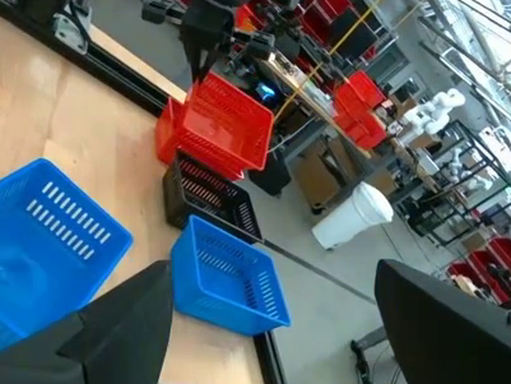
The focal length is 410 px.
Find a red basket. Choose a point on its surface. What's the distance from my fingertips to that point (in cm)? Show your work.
Where the fingertips would meet: pixel (277, 275), depth ~ 10.9 cm
Red basket: pixel (217, 126), depth ~ 72.0 cm
Ahead = object depth - fingertip depth = 72.0 - 10.9 = 61.1 cm
Right of the fingertips ~ -4.5 cm
Down from the fingertips ~ -15.4 cm
Distance = sqrt(ahead**2 + right**2 + down**2) = sqrt(61.1**2 + (-4.5)**2 + (-15.4)**2) = 63.2 cm
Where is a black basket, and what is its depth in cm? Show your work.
Location: (203, 195)
Edge pixels: (163, 181), (260, 235)
Size in pixels = sqrt((260 - 163)**2 + (235 - 181)**2) = 111 px
Actual size ~ 16.1 cm
Depth = focal length * actual size / size in pixels = 410 * 16.1 / 111 = 59.5 cm
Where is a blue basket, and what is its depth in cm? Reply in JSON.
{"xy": [17, 254], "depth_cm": 35.6}
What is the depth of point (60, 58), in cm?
61.0
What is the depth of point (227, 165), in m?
0.663
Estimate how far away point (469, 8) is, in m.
4.625
